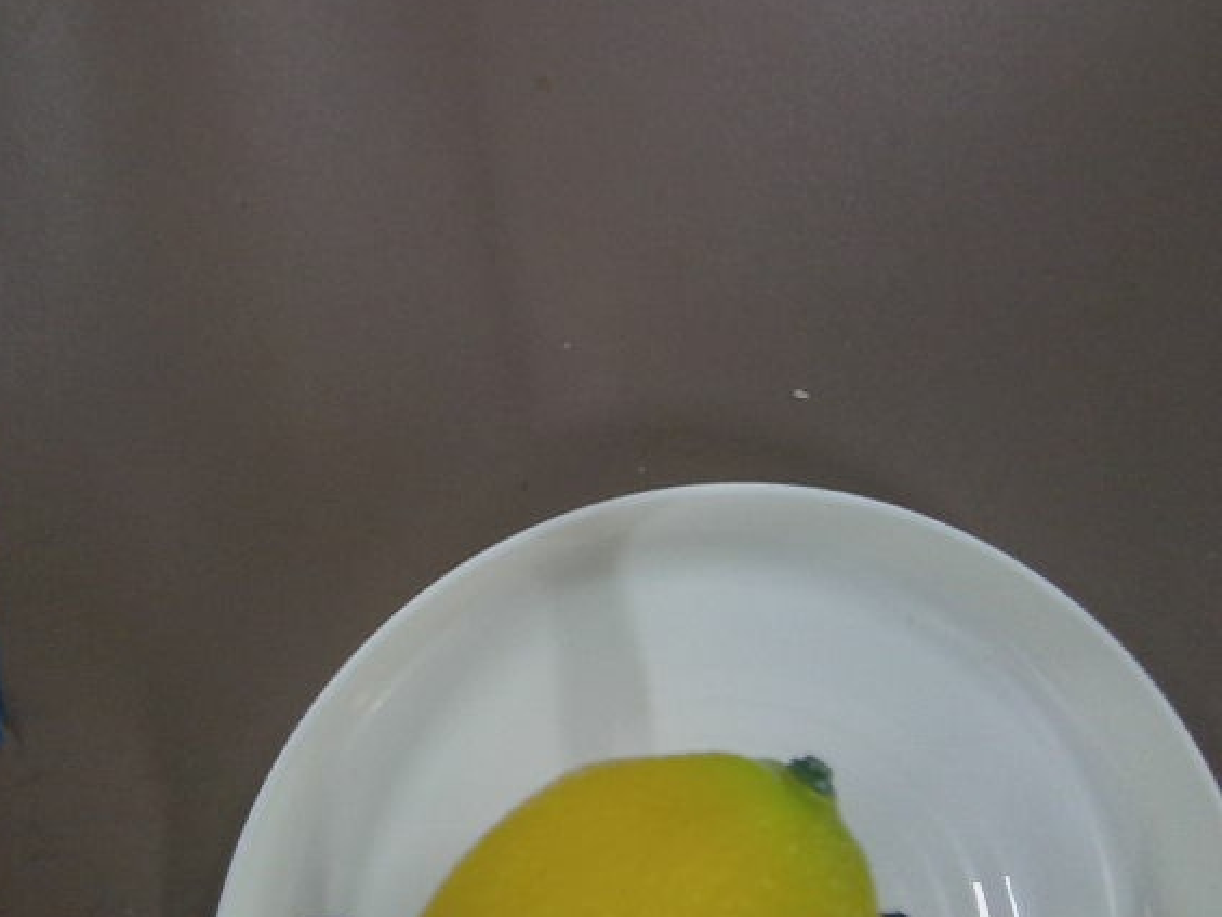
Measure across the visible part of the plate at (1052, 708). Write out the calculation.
Physical size ~ 14.9 cm
Edges: (314, 703), (1166, 703)
Size in the image = 1166 - 314 = 852 px
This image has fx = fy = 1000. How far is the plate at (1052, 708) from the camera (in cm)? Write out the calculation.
Distance from the camera = focal length * physical size / size in the image = 1000 * 14.9 / 852 = 17.5 cm
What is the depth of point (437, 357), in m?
0.194
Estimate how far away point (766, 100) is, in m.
0.198
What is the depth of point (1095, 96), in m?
0.199
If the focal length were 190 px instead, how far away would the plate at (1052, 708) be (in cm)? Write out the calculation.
Distance from the camera = focal length * physical size / size in the image = 190 * 14.9 / 852 = 3.3 cm
